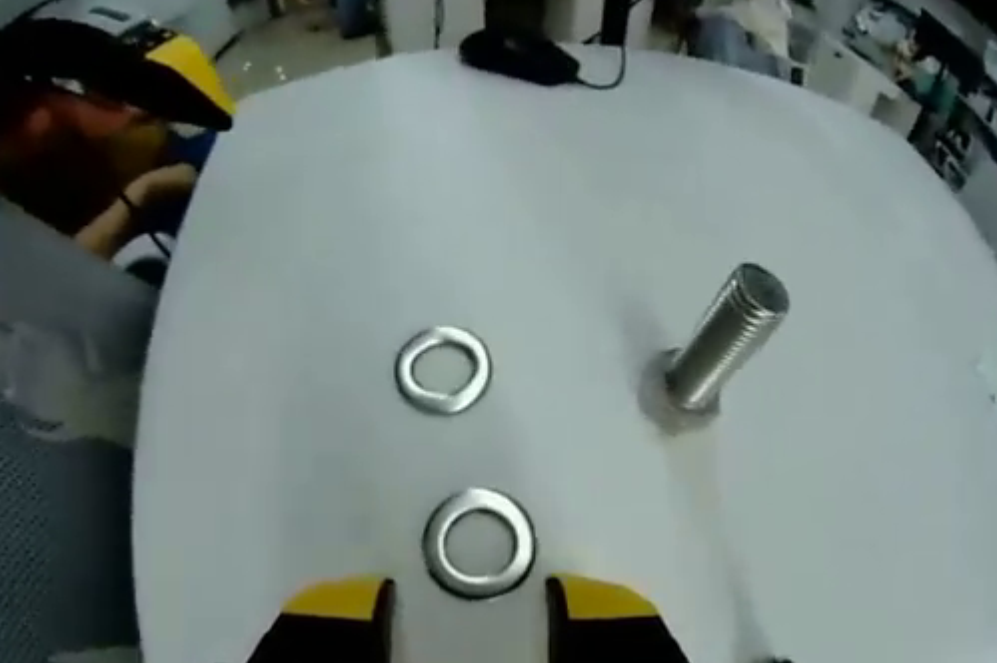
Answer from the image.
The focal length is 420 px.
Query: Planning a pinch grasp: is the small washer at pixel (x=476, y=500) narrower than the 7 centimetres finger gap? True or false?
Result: True.
